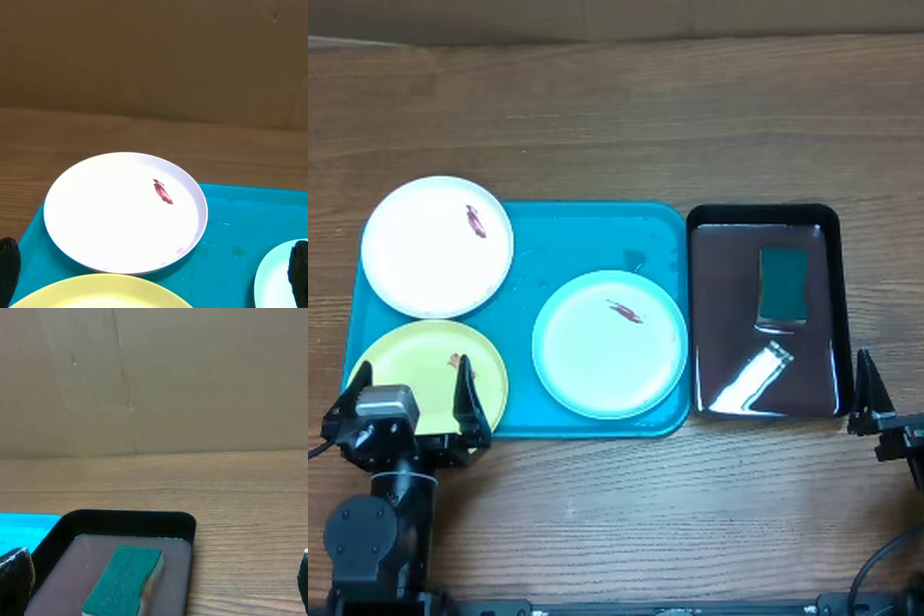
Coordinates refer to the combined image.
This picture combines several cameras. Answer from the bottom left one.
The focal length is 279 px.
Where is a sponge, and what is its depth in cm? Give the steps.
Position in the image: (121, 581)
Edge pixels: (102, 575), (150, 594)
Apparent size = √((150 − 102)² + (594 − 575)²) = 52 px
Real size ≈ 5.5 cm
Distance from the camera = focal length × real size ÷ apparent size = 279 × 5.5 ÷ 52 = 29.5 cm
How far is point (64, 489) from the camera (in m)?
0.543
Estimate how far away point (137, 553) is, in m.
0.319
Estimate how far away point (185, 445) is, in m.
0.628
